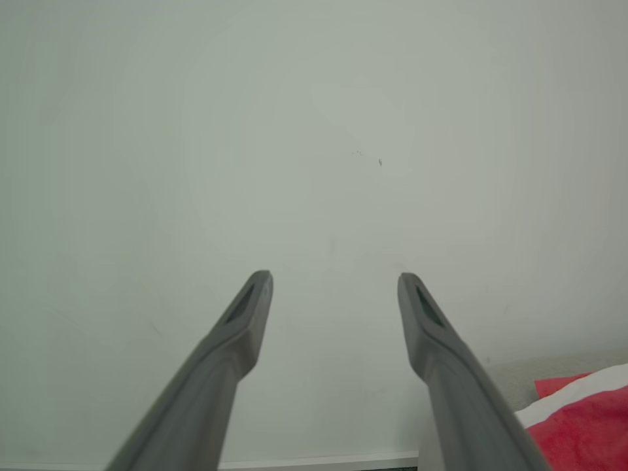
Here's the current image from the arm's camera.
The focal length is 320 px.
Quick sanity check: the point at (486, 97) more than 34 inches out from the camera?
no
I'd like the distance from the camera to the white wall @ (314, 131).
18.0 inches.
